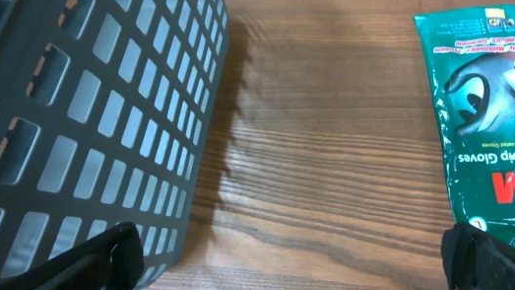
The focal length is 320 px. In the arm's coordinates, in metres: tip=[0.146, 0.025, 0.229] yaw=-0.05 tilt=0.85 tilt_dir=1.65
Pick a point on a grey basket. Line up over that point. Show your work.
Grey basket: at (102, 61)
Where the gripper would land: (329, 250)
Error right in the picture ≈ -0.115 m
Error up in the picture ≈ 0.093 m
Picture right, in the arm's axes = (cos(yaw), sin(yaw)) = (cos(-0.05), sin(-0.05)) = (0.999, -0.050)
Picture up, in the arm's axes = (-sin(yaw), cos(yaw)) = (0.050, 0.999)
Move = error right × picture right + error up × picture up = -0.115 × (0.999, -0.050) + 0.093 × (0.050, 0.999) = (-0.110, 0.099) m
Goal = tip + move = (0.146, 0.025) + (-0.110, 0.099) = (0.036, 0.124) m
Distance to move = √((-0.110)² + 0.099²) = 0.148 m
Lined up to begin with (within 0.02 m)? 0.148 ≥ 0.02, so no
